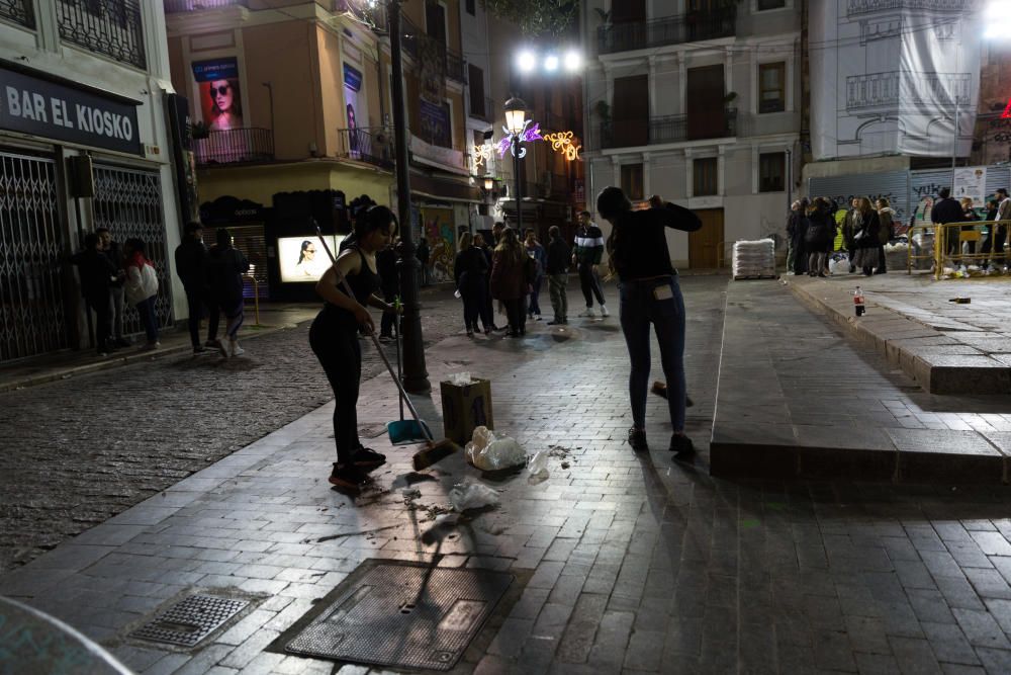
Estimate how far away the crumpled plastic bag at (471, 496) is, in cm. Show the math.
Edges: (450, 501), (499, 492)
Real size ≈ 28.2 cm
Size in the image = √((499 − 450)² + (501 − 492)²) = 50 px
Focal length ≈ 700 px
Distance = focal length × real size / size in the image = 700 × 28.2 / 50 = 394.8 cm
